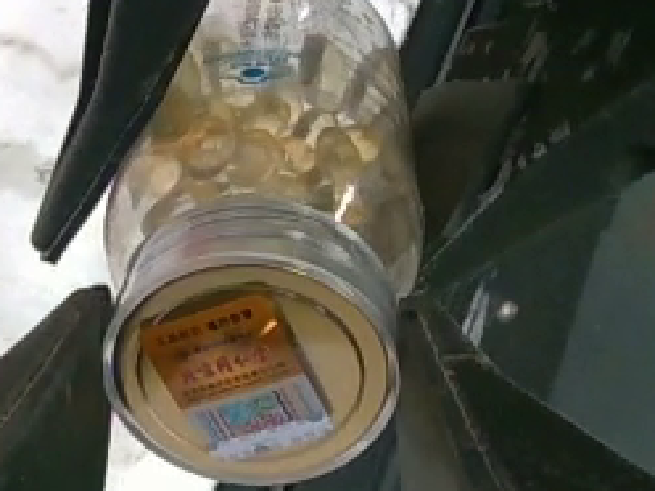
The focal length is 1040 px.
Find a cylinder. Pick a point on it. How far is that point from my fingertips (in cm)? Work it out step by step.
Where the fingertips would meet: pixel (256, 320), depth ≈ 14.9 cm
Cylinder: pixel (268, 209), depth ≈ 13.9 cm
Ahead = object depth - fingertip depth = 13.9 - 14.9 = -1.0 cm
Right of the fingertips ≈ 0.2 cm
Down from the fingertips ≈ -1.6 cm
Straight-line distance = √(ahead² + right² + down²) = √((-1.0)² + 0.2² + (-1.6)²) = 1.9 cm
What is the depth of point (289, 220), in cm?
13.6
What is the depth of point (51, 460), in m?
0.106
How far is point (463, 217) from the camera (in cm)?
16.8
